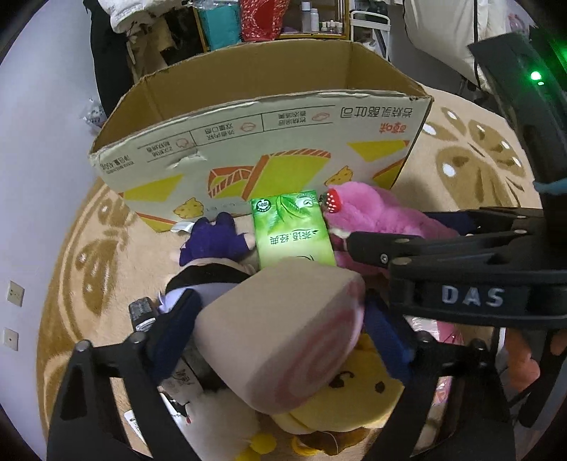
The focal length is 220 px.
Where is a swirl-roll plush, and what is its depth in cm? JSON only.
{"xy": [283, 337], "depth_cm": 7.1}
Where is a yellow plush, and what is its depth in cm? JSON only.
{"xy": [353, 400], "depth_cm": 8.5}
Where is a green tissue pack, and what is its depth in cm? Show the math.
Position in the image: (292, 231)
Opposite edges: (255, 237), (326, 227)
Size in the image = √((326 - 255)² + (237 - 227)²) = 72 px
Actual size ≈ 5.1 cm
Depth = focal length × actual size / size in the image = 220 × 5.1 / 72 = 15.6 cm
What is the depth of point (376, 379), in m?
0.090
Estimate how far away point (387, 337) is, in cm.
7.4
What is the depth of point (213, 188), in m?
0.155
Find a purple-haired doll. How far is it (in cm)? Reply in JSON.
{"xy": [213, 244], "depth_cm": 15.3}
